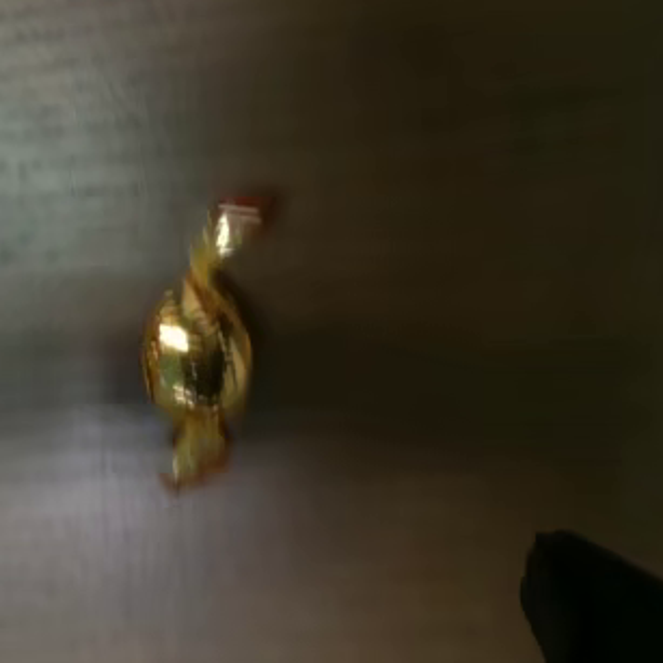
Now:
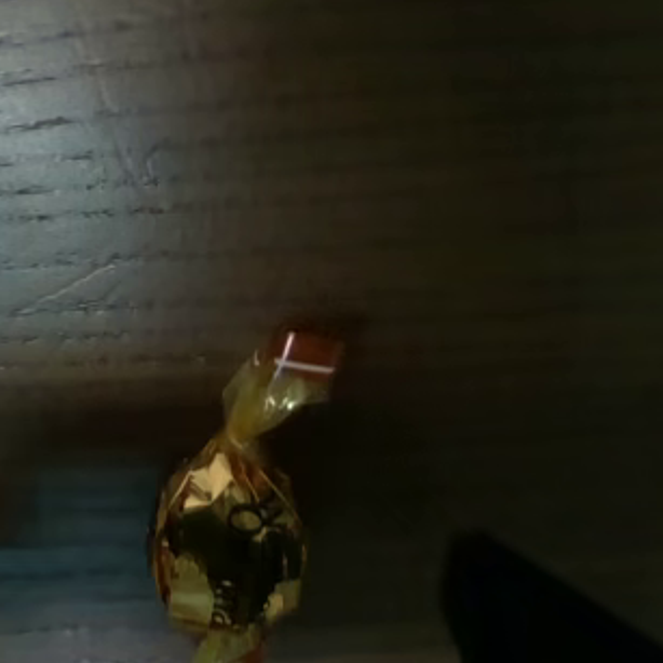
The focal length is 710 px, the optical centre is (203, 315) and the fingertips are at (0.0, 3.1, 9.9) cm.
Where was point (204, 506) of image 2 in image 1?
[176, 320]
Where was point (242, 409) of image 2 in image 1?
[200, 254]
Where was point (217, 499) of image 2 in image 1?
[185, 317]
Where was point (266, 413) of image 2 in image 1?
[217, 254]
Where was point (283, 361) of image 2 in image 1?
[225, 208]
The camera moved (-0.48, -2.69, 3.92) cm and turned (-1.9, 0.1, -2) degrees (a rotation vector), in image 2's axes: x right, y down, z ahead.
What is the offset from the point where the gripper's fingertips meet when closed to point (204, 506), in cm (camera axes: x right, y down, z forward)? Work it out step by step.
Same point in image 1: (176, 320)
Lens distortion: small
With the camera's turn undone = (176, 320) rotated by (1.9, -0.1, 2) degrees = (175, 295)
Shift in y = 295 - 506 = -211 px
Pixels from centre = 295 - 315 = -20 px
Depth = (focal length * move down - pixels from centre * move ahead) / shift = (710 * (-2.69) - (-20) * 3.92) / (-211) = (-1909.9 - (-78.4)) / (-211) = -1831.5 / (-211) = 8.7 cm
Right of the camera = (x - centre x) * depth / focal length = (204 - 203) * 8.7 / 710 = 0.0 cm
Down from the camera = (y - centre y) * depth / focal length = (506 - 315) * 8.7 / 710 = 2.3 cm
From the fingertips = (right, down, depth) - fingertips = (0.0, 2.3, 8.7) - (0.0, 3.1, 9.9) = (0.0, -0.8, -1.2) cm
Would closing now pinch that exact spot? maybe
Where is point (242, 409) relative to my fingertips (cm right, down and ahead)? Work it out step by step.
Same point in image 1: (200, 254)
Lens distortion: small
With the camera's turn undone = (200, 254) rotated by (1.9, -0.1, 2) degrees = (201, 230)
Shift in y = 230 - 409 = -179 px
Pixels from centre = 230 - 315 = -85 px
Depth = (focal length * move down - pixels from centre * move ahead) / shift = (710 * (-2.69) - (-85) * 3.92) / (-179) = (-1909.9 - (-333.2)) / (-179) = -1576.7 / (-179) = 8.8 cm
Right of the camera = (x - centre x) * depth / focal length = (242 - 203) * 8.8 / 710 = 0.5 cm
Down from the camera = (y - centre y) * depth / focal length = (409 - 315) * 8.8 / 710 = 1.2 cm
From the fingertips = (right, down, depth) - fingertips = (0.5, 1.2, 8.8) - (0.0, 3.1, 9.9) = (0.5, -1.9, -1.1) cm
Would closing now pinch that exact spot? no
